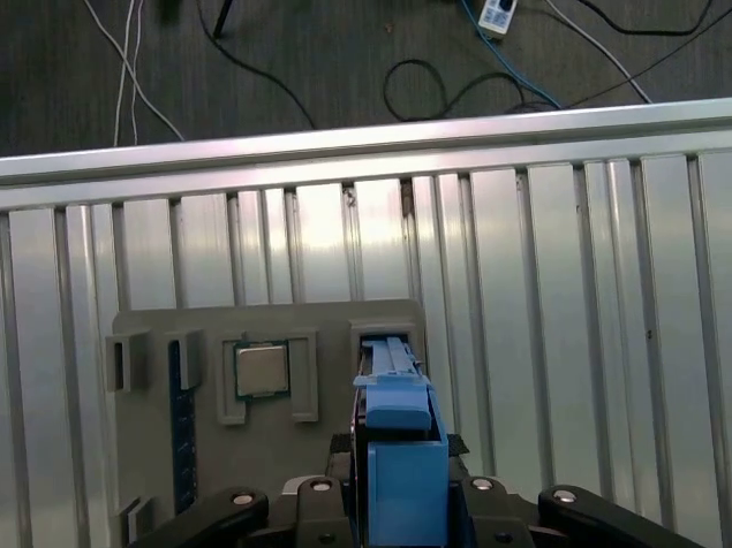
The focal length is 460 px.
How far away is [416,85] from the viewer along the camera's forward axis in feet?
3.847

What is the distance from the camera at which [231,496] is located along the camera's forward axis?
0.105m

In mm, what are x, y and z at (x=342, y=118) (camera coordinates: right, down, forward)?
(-59, -398, 1169)

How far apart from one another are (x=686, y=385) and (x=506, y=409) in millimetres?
127

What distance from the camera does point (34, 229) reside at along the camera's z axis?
313 mm

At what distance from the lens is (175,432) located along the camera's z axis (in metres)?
0.276

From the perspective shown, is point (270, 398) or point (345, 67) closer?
point (270, 398)

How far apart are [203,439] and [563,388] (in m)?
0.246

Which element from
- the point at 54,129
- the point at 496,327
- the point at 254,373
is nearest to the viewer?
the point at 254,373

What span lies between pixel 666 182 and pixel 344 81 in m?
0.992

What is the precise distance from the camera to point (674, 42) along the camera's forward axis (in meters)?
1.195

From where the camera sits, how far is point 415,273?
0.318 m

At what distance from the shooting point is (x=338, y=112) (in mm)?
1169

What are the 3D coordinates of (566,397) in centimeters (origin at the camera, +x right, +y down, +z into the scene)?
(13.8, 8.5, 31.3)

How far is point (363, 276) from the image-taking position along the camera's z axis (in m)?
0.315

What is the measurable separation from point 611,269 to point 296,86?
3.407ft

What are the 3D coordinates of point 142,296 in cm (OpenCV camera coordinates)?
(-15.4, 1.5, 31.2)

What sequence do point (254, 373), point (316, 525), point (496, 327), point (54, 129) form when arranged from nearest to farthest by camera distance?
point (316, 525), point (254, 373), point (496, 327), point (54, 129)

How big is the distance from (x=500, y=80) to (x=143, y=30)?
0.931 m

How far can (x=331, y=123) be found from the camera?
46.00 inches

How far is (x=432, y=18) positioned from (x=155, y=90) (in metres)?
0.739

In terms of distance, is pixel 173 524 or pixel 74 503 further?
pixel 74 503

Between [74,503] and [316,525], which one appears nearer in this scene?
[316,525]
